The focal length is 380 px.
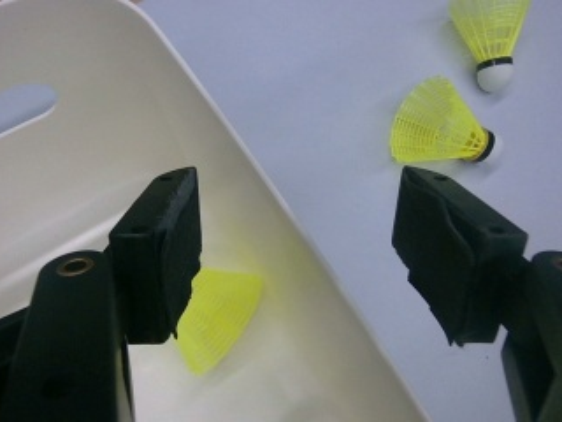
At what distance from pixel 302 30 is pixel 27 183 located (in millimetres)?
247

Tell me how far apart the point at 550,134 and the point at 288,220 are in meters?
0.314

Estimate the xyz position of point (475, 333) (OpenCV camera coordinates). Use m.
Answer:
(0.042, 0.026, 0.083)

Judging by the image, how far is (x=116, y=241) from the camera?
7.3 cm

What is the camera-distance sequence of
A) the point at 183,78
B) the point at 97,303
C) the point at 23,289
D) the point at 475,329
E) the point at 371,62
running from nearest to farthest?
the point at 97,303 < the point at 475,329 < the point at 183,78 < the point at 23,289 < the point at 371,62

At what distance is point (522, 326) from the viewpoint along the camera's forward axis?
7.3cm

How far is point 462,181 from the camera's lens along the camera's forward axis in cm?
30.7

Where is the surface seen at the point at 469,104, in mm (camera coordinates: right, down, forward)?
(162, -91, 330)

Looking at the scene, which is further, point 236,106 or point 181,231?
point 236,106

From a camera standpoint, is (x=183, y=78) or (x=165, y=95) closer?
(x=183, y=78)

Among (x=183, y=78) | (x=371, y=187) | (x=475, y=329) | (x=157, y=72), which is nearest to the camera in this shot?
(x=475, y=329)

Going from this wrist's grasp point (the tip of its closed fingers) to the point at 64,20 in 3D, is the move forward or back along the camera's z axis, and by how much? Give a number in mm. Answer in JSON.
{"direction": "forward", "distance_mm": 40}

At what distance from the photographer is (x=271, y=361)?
24.7 cm

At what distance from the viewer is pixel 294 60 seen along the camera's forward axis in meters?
0.322

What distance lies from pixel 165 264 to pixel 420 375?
23.9cm

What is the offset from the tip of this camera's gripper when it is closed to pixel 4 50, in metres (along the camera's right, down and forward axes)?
(-0.112, -0.059, 0.039)

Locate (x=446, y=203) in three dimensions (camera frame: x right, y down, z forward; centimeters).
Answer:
(3.9, -0.2, 9.0)

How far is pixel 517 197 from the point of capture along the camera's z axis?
0.308m

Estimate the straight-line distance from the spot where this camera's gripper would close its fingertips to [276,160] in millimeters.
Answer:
188

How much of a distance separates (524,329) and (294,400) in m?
0.200

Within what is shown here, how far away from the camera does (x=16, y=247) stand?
0.244 m

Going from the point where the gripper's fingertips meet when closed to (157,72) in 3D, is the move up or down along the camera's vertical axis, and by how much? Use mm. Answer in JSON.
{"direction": "up", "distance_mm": 57}

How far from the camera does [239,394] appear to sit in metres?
0.239

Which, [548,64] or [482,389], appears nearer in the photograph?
[482,389]

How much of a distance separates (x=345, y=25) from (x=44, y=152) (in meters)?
0.265

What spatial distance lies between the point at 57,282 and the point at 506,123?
1.182ft

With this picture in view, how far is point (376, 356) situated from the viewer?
0.119m
